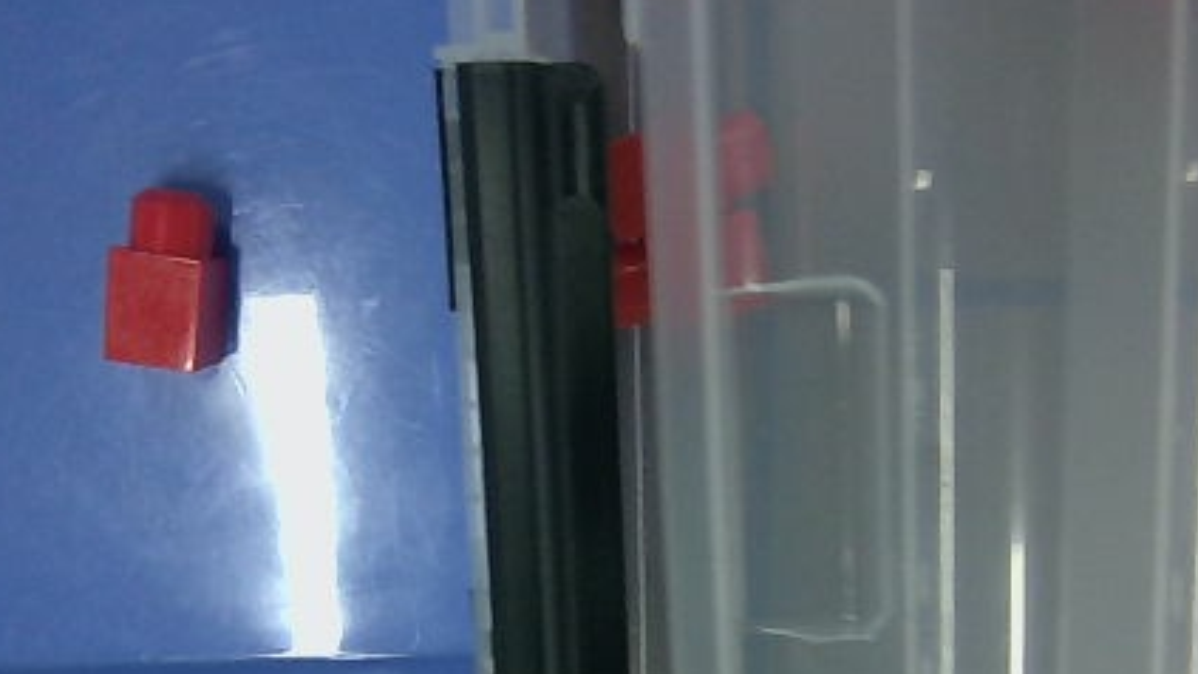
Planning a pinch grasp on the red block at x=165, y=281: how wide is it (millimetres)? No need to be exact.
Around 40 millimetres

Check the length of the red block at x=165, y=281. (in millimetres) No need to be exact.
Around 59 millimetres

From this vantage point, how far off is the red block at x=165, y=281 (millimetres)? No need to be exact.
Around 431 millimetres

